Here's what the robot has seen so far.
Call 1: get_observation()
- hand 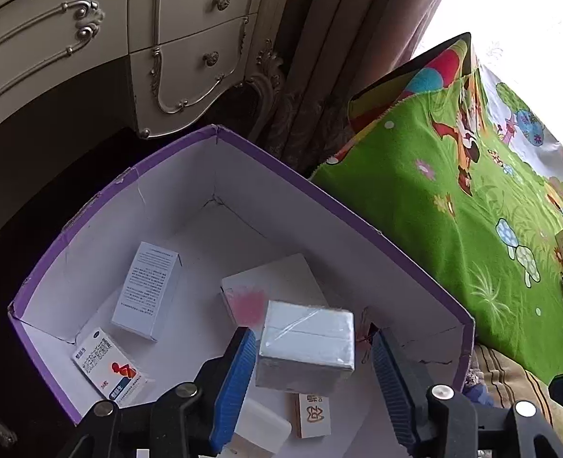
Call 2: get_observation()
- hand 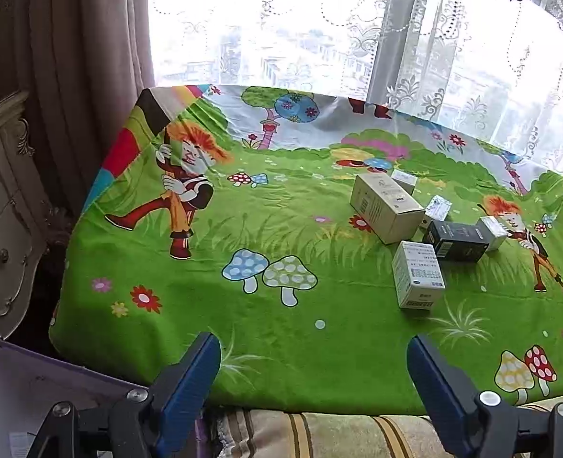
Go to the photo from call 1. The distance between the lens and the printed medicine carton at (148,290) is 10 in.
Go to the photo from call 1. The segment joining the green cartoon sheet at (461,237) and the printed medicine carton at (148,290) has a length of 12 in.
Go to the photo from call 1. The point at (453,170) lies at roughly 12 in from the camera.
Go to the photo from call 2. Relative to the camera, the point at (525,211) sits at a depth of 19 in.
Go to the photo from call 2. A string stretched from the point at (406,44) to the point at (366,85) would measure 6 in.
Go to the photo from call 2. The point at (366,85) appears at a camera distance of 27 in.
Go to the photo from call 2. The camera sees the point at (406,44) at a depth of 22 in.
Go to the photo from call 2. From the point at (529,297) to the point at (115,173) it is 23 in.
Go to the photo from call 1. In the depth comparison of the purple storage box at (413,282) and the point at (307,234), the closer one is the purple storage box at (413,282).
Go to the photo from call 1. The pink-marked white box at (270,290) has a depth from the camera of 11 in.
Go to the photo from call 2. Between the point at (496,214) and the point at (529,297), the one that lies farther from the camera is the point at (496,214).
